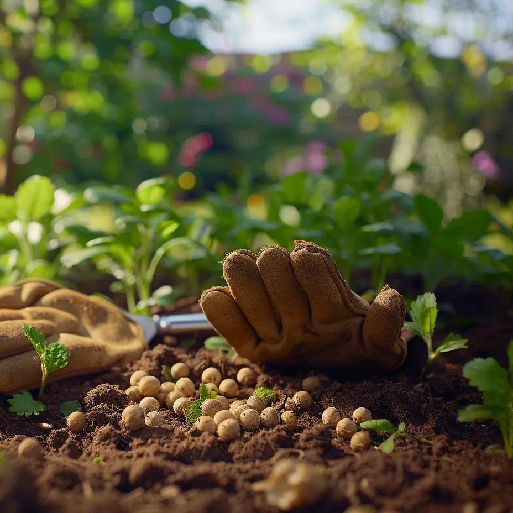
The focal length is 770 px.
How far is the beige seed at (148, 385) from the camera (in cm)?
71.3
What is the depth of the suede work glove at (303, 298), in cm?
69.7
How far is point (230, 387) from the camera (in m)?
0.723
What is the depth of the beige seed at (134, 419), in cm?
65.5
